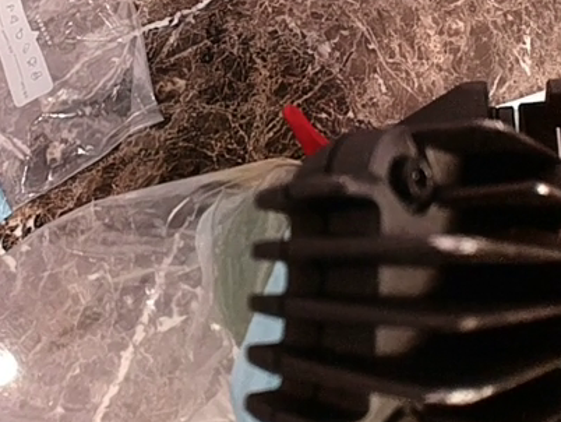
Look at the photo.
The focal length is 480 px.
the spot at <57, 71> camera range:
0.274 meters
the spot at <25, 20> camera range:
0.265 meters
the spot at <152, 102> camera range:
0.295 meters
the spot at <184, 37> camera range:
0.310 meters
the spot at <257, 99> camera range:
0.320 meters
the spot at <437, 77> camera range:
0.363 meters
